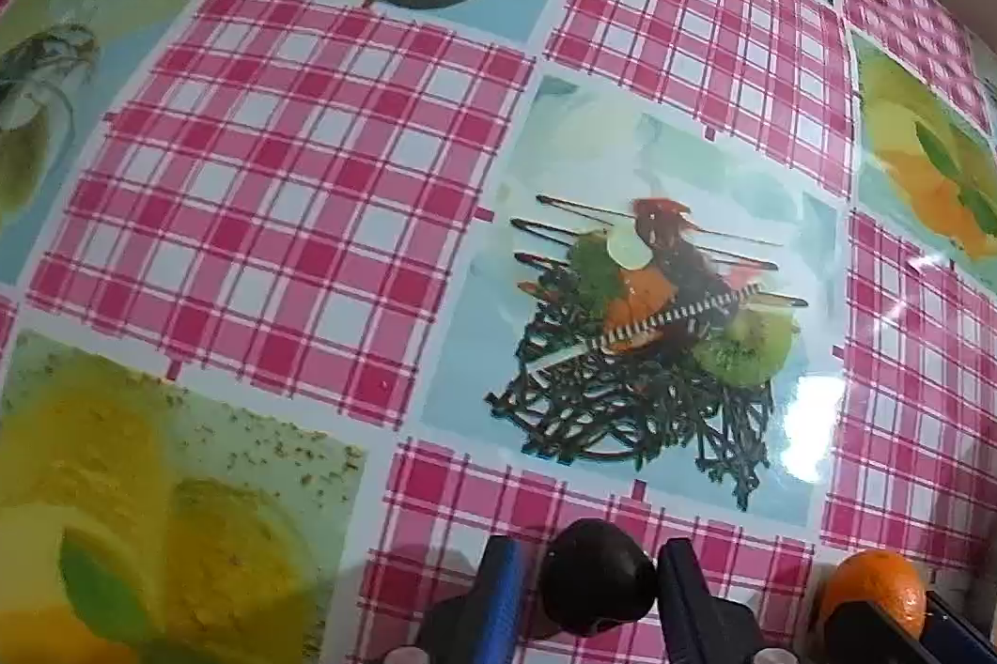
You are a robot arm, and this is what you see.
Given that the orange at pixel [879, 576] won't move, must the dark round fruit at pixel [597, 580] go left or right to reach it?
Right.

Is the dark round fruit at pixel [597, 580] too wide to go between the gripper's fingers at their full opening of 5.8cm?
No.

